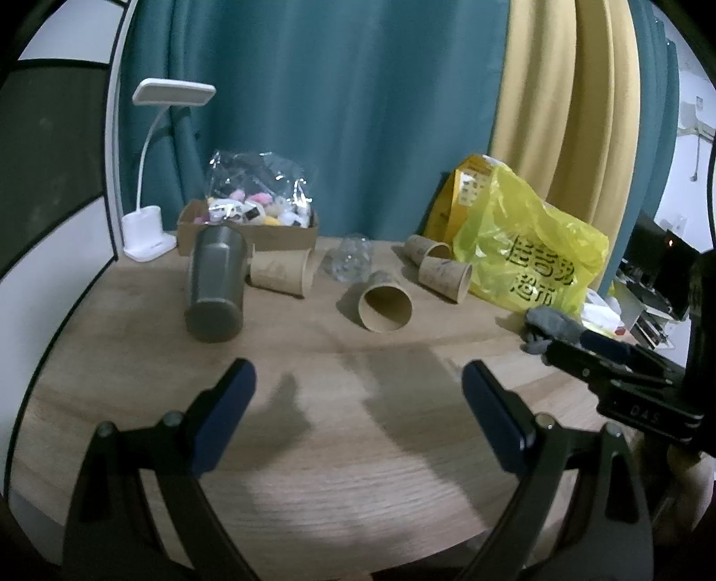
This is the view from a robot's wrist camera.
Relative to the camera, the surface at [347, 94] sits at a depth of 44.6 cm.
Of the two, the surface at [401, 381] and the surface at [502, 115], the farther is the surface at [502, 115].
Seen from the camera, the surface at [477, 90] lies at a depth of 46.8 cm.
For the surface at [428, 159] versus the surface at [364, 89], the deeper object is the surface at [428, 159].
